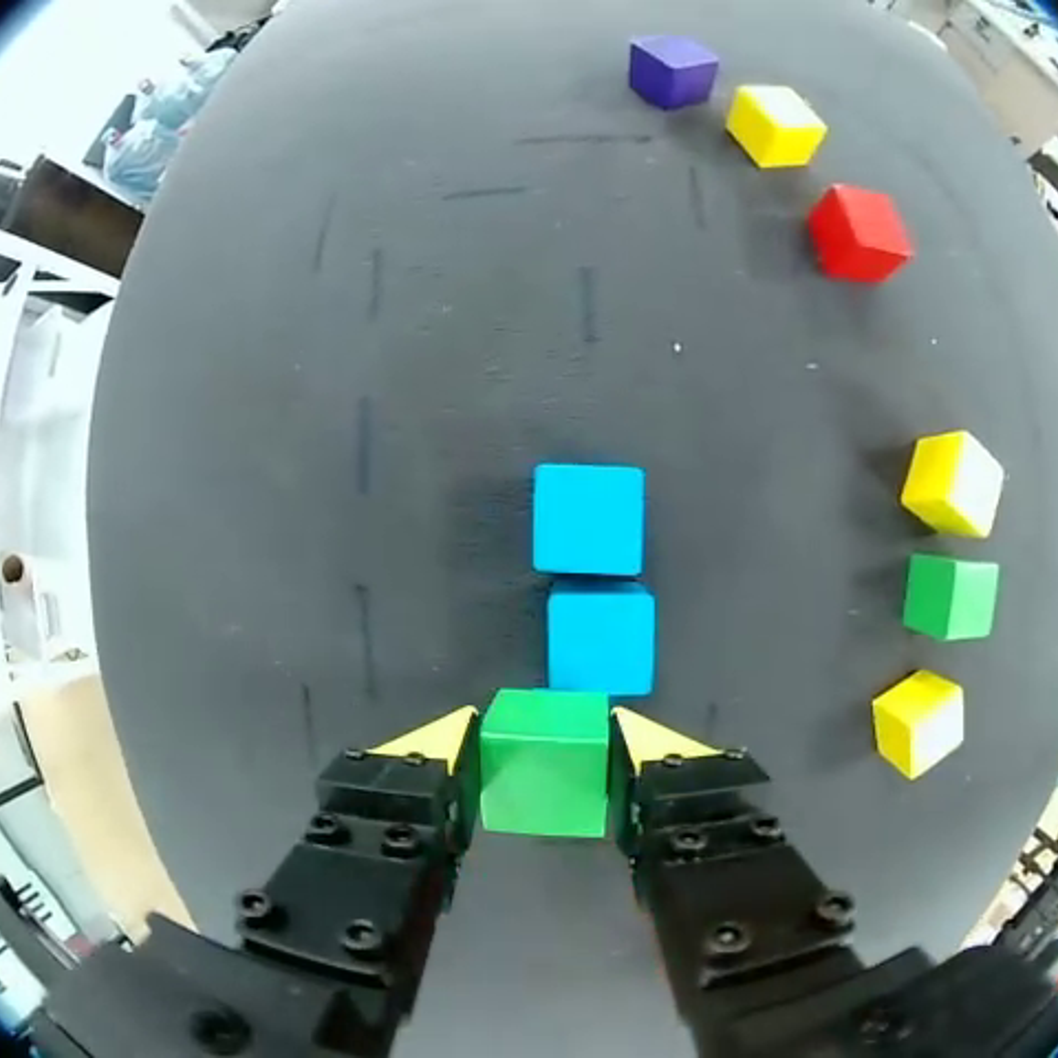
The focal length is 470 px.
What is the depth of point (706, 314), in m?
0.15
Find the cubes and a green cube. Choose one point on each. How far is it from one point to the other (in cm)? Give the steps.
Cubes: pixel (589, 523), depth ≈ 12.7 cm
Green cube: pixel (545, 772), depth ≈ 9.9 cm
Gap in the image plane ≈ 6.0 cm
Depth gap = 12.7 − 9.9 = 2.8 cm
Straight-line distance = √(gap in the image plane² + depth gap²) = √(6.0² + 2.8²) = 6.6 cm
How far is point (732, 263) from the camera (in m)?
0.15
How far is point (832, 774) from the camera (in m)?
0.15
